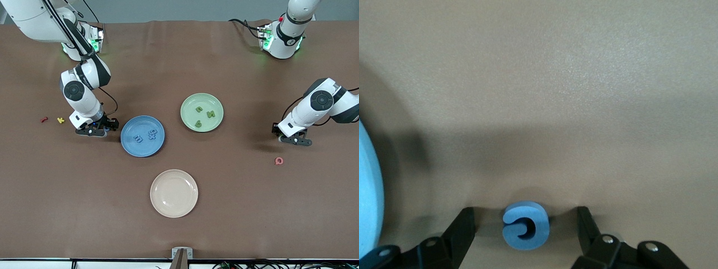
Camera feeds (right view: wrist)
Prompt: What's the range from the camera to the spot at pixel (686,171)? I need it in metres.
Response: 0.142 m

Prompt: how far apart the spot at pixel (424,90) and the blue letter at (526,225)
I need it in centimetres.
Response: 10.9 cm

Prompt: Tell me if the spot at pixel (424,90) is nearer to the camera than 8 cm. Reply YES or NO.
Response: NO

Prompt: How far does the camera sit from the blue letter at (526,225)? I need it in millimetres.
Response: 143 mm

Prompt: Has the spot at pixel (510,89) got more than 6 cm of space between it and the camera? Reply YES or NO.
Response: YES

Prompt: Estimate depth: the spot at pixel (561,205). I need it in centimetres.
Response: 14.6 cm

